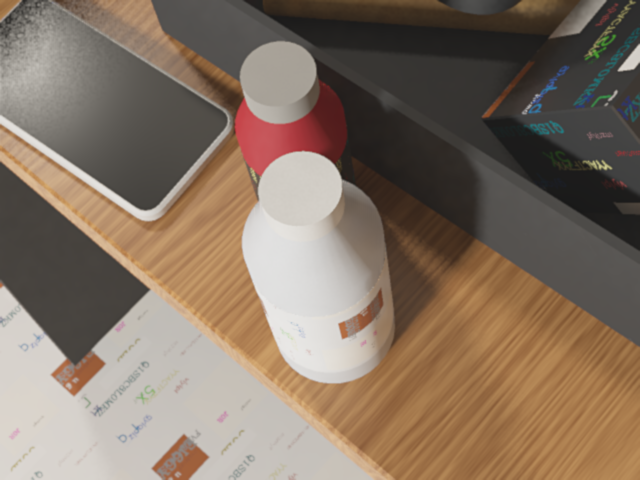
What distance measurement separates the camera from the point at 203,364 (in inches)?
59.24

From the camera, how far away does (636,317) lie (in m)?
0.517

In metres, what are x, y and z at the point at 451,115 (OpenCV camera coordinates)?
(0.064, -0.061, 0.596)

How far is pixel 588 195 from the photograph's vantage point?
0.534 meters

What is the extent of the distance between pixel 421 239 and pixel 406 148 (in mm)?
52

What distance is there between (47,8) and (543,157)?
278 mm

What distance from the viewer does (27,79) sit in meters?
0.624

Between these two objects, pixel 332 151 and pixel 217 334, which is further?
pixel 217 334

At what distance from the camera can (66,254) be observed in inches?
52.90

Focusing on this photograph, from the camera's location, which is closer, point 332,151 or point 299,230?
point 299,230

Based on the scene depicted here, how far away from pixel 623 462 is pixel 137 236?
9.76 inches

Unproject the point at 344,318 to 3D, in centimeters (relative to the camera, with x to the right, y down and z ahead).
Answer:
(1.0, 3.1, 48.1)

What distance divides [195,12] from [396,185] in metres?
0.128

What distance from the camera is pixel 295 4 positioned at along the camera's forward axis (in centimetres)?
61.1

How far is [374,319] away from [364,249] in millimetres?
53

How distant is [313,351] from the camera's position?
20.11 inches

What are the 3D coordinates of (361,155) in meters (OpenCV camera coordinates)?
(0.020, -0.041, 0.586)

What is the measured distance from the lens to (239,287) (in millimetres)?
572

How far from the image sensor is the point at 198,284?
575mm

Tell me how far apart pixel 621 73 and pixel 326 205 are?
0.450ft

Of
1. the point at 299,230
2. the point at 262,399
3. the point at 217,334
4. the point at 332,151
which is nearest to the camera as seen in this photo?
the point at 299,230

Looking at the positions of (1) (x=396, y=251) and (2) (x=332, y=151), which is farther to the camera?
(1) (x=396, y=251)

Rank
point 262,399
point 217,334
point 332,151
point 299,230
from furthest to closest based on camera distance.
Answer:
point 262,399
point 217,334
point 332,151
point 299,230
